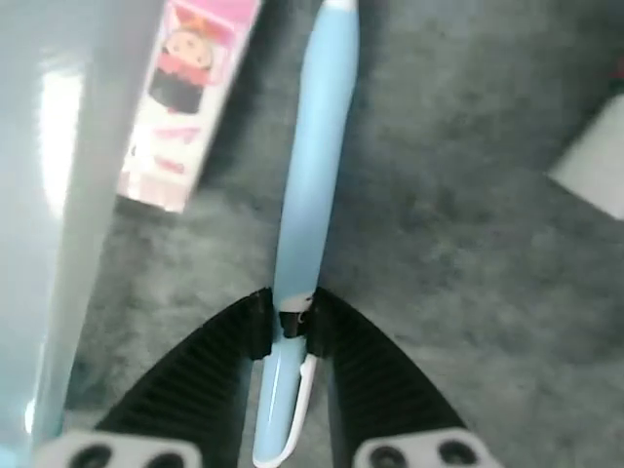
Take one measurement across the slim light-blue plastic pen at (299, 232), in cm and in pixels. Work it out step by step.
Real span ≈ 1.2 cm
Edge pixels: (280, 230), (326, 236)
Span in pixels = √((326 - 280)² + (236 - 230)²) = 46 px
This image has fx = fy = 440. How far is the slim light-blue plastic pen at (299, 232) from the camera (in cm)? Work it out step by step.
Depth = focal length × real span / span in pixels = 440 × 1.2 / 46 = 11.5 cm
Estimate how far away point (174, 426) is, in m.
0.081
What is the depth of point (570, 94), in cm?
10.3
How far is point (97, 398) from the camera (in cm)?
14.6
